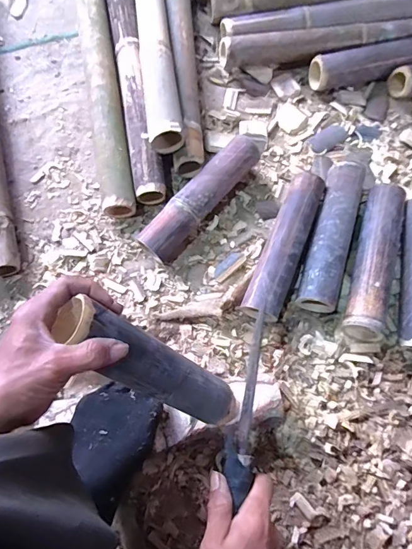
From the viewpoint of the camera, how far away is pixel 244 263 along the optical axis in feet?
2.151

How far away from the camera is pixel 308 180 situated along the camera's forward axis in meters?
0.648

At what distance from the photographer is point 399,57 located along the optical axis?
30.20 inches

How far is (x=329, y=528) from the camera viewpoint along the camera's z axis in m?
0.544

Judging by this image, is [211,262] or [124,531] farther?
[211,262]

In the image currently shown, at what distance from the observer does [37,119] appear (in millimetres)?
711

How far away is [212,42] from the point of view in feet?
2.682

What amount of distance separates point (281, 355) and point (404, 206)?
32.2cm

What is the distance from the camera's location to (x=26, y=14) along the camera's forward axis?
79.9cm

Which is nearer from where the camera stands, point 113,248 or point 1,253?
point 1,253

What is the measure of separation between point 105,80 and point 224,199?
306 mm

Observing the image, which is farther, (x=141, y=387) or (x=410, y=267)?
(x=410, y=267)

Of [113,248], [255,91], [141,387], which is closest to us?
[141,387]

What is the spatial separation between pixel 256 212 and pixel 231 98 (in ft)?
0.828

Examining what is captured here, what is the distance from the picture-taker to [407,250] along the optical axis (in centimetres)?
63.6

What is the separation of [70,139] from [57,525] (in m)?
0.640

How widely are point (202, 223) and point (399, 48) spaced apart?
52.0cm

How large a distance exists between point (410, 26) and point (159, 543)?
1.026 meters

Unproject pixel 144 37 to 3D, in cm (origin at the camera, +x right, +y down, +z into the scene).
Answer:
(-11.4, -43.6, 70.0)

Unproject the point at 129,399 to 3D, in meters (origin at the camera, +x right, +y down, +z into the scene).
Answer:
(-0.101, 0.164, 0.500)

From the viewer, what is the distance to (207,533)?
366 mm

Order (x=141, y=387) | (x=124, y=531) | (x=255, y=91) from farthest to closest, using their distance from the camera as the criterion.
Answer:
1. (x=255, y=91)
2. (x=124, y=531)
3. (x=141, y=387)

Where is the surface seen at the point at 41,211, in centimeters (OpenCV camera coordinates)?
(-28.7, -11.1, 65.5)
